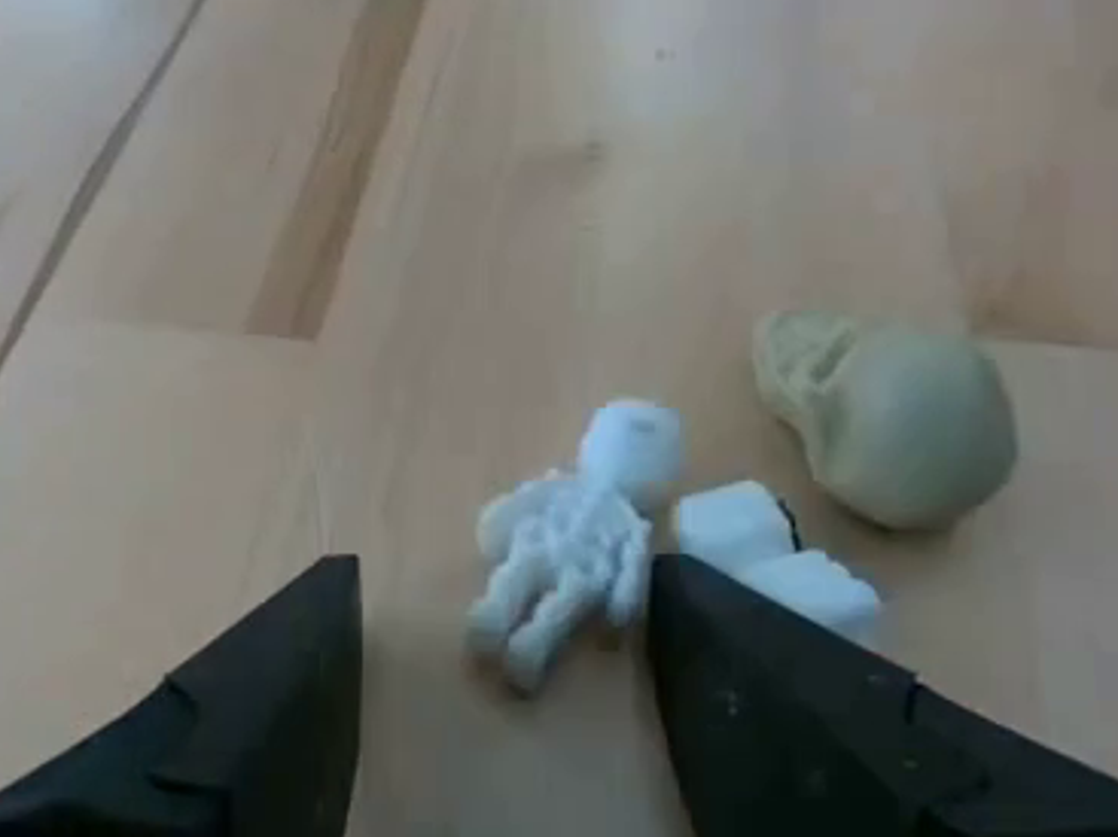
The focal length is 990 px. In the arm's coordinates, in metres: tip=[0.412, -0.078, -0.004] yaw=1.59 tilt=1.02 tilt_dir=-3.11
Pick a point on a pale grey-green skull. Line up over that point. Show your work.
Pale grey-green skull: at (888, 391)
Spot straight below the gripper: (511, 601)
Error right in the picture: about 0.041 m
Error up in the picture: about 0.016 m
Picture right, in the arm's axes = (cos(yaw), sin(yaw)) = (cos(1.59), sin(1.59)) = (-0.019, 1.000)
Picture up, in the arm's axes = (-sin(yaw), cos(yaw)) = (-1.000, -0.019)
Move = error right * picture right + error up * picture up = 0.041 * (-0.019, 1.000) + 0.016 * (-1.000, -0.019) = (-0.017, 0.041) m
New position = tip + move = (0.412, -0.078) + (-0.017, 0.041) = (0.395, -0.037) m
Length of the move = sqrt((-0.017)^2 + 0.041^2) = 0.044 m
Already lined up (within 0.02 m)? 0.044 >= 0.02, so no
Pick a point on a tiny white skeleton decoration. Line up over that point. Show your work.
Tiny white skeleton decoration: at (565, 531)
Spot straight below the gripper: (511, 601)
Error right in the picture: about 0.006 m
Error up in the picture: about 0.006 m
Picture right, in the arm's axes = (cos(yaw), sin(yaw)) = (cos(1.59), sin(1.59)) = (-0.019, 1.000)
Picture up, in the arm's axes = (-sin(yaw), cos(yaw)) = (-1.000, -0.019)
Move = error right * picture right + error up * picture up = 0.006 * (-0.019, 1.000) + 0.006 * (-1.000, -0.019) = (-0.006, 0.006) m
New position = tip + move = (0.412, -0.078) + (-0.006, 0.006) = (0.406, -0.072) m
Length of the move = sqrt((-0.006)^2 + 0.006^2) = 0.008 m
Already lined up (within 0.02 m)? 0.008 < 0.02, so yes
